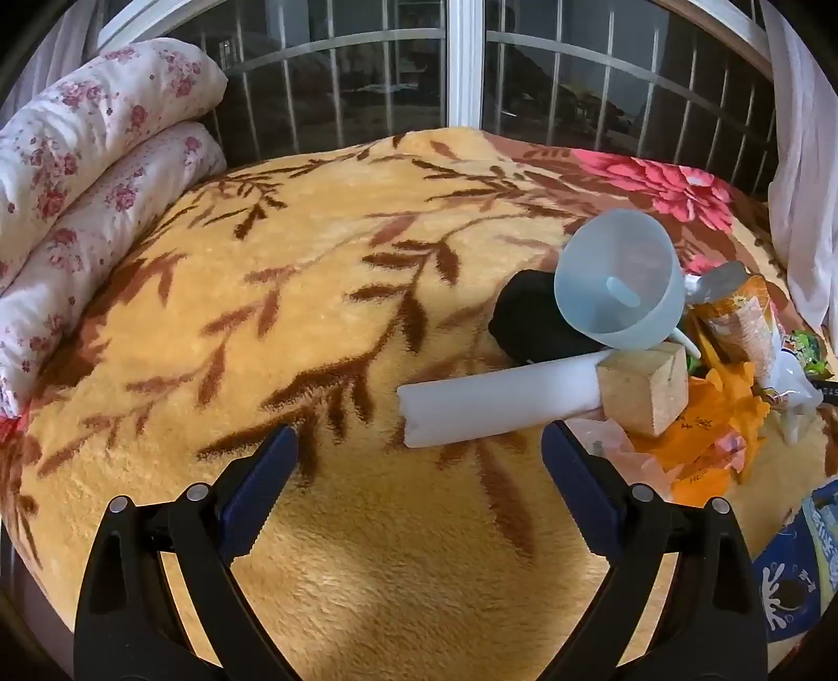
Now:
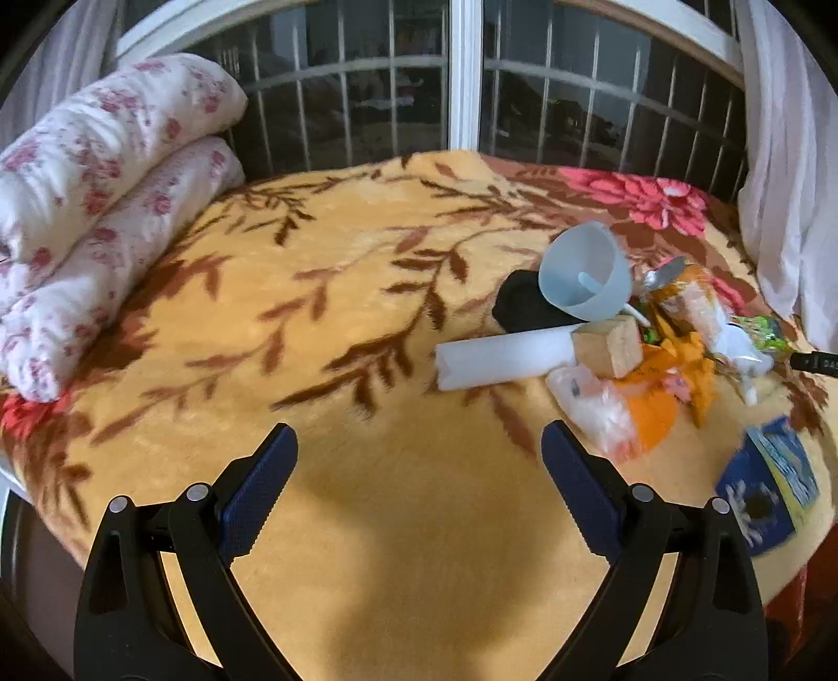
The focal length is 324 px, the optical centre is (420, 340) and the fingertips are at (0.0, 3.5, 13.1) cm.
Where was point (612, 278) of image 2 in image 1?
[666, 297]
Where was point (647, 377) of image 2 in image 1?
[690, 428]
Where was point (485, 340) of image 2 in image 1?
[472, 378]
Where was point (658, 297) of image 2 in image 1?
[705, 312]
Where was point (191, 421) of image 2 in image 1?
[118, 463]
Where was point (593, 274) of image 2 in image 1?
[626, 280]
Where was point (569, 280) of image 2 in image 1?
[594, 287]
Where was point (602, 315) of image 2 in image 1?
[641, 342]
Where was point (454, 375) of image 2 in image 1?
[424, 429]
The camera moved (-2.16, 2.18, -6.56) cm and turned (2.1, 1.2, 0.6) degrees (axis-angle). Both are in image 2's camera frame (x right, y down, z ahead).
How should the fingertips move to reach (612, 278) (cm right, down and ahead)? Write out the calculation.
In image 1: (666, 297)
Lens distortion: too large to triangulate
Depth ≈ 17.3 cm
Right of the camera ≈ 11.9 cm
Down from the camera ≈ -3.8 cm
From the fingertips = (right, down, depth) − fingertips = (11.9, -3.8, 17.3) − (0.0, 3.5, 13.1) = (11.9, -7.3, 4.2) cm
Between the fingers? no
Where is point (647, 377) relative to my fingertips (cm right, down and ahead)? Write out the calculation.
In image 1: (690, 428)
Lens distortion: too large to triangulate
Depth ≈ 16.0 cm
Right of the camera ≈ 13.8 cm
Down from the camera ≈ 2.2 cm
From the fingertips = (right, down, depth) − fingertips = (13.8, 2.2, 16.0) − (0.0, 3.5, 13.1) = (13.8, -1.3, 2.9) cm
Between the fingers? no
